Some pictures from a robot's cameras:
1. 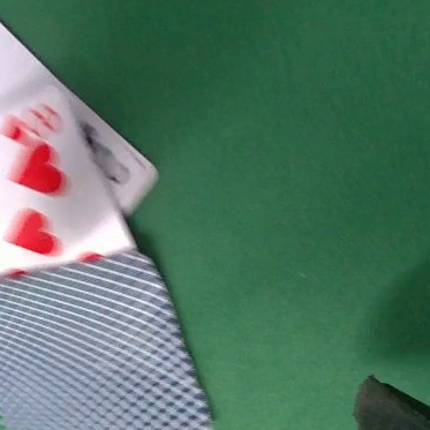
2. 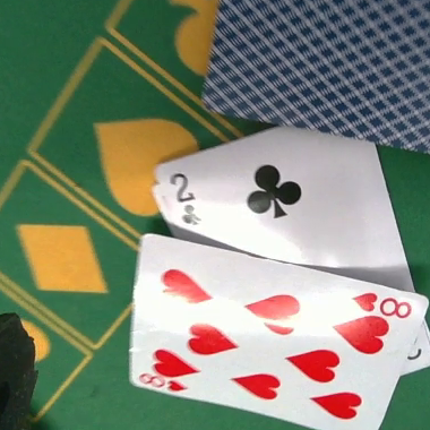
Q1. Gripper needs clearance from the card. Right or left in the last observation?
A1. Left

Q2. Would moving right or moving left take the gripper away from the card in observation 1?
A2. Right

